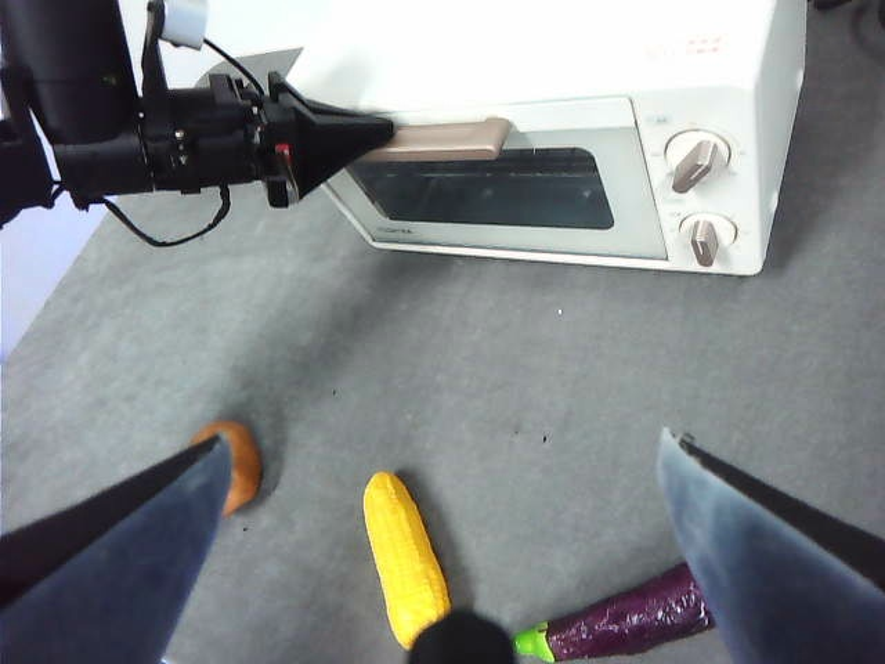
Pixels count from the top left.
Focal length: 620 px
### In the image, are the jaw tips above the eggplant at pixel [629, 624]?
Yes.

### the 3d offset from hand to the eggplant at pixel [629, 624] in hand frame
10.8 cm to the right, 23.2 cm down, 17.5 cm forward.

